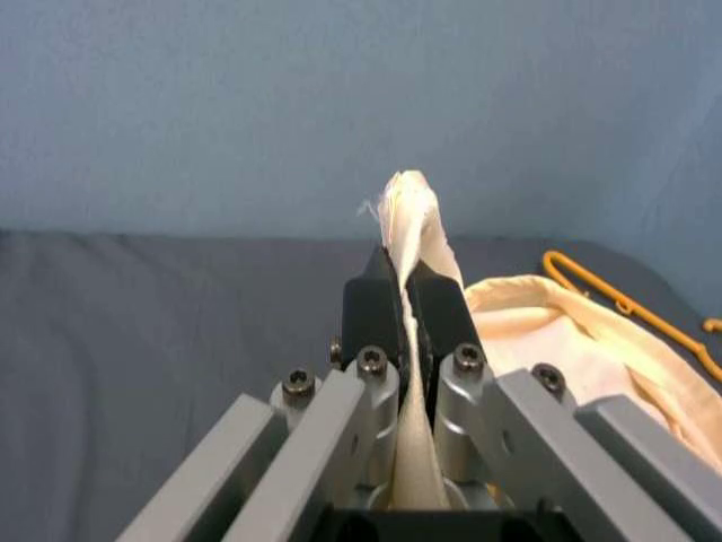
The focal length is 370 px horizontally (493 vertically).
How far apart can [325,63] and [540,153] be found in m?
0.308

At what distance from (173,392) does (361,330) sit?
24.9cm

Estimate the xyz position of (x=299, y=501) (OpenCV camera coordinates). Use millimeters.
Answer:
(-9, 27, 58)

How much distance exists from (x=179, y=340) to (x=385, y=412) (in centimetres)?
28.7

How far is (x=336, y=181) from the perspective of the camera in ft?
1.480

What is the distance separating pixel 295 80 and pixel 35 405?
30.4cm

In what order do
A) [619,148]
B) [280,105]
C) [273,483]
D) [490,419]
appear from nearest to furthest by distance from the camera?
[273,483] < [490,419] < [280,105] < [619,148]

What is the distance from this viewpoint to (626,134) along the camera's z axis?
1.711 ft

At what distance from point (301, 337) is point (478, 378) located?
0.282 m

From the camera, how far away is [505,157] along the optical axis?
1.582ft

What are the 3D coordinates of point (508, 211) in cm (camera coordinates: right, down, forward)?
(22.2, -6.7, 53.5)

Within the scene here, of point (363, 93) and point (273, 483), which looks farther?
point (363, 93)

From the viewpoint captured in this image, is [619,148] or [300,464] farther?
[619,148]

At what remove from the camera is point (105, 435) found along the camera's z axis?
0.264m

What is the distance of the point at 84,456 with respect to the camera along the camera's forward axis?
0.253 meters

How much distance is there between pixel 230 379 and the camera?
312 millimetres

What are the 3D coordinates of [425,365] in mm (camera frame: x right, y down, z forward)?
(19, 19, 100)

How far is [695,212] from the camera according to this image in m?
0.559

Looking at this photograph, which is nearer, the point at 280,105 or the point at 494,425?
the point at 494,425

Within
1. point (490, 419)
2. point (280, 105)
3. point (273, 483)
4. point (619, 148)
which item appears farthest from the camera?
point (619, 148)

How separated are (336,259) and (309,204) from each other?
62 mm

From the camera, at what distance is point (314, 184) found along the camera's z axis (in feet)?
1.471

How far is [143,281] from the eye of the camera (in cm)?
35.6
